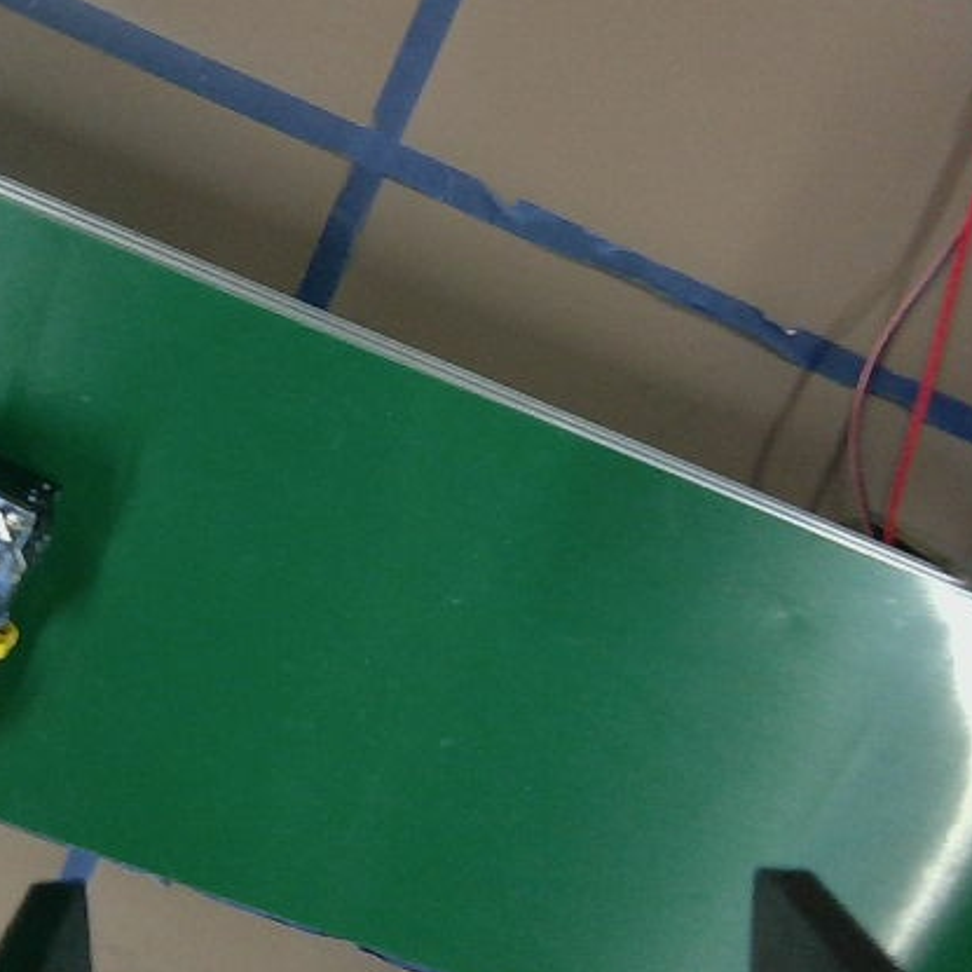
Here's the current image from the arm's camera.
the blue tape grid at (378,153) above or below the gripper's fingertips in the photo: Above.
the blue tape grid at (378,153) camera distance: 12 in.
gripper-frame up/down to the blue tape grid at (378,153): 5 in up.
